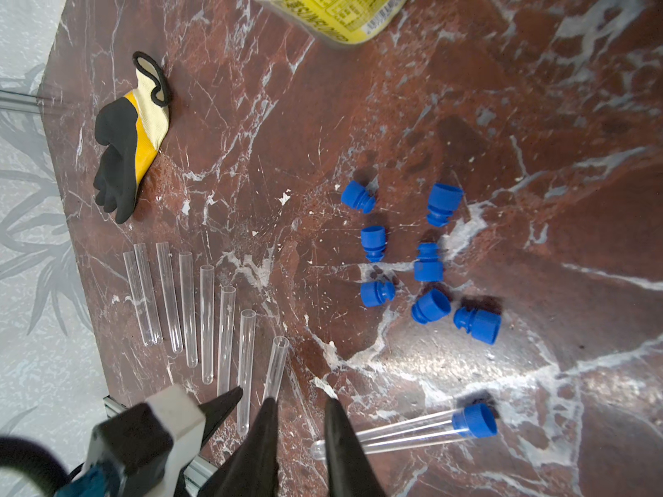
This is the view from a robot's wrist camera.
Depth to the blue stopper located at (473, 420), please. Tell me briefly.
Maybe 0.171 m.
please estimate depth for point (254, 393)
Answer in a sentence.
I'd estimate 0.304 m.
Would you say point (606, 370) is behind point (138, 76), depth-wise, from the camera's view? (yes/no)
No.
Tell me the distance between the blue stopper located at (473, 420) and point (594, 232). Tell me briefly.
Roughly 0.109 m.
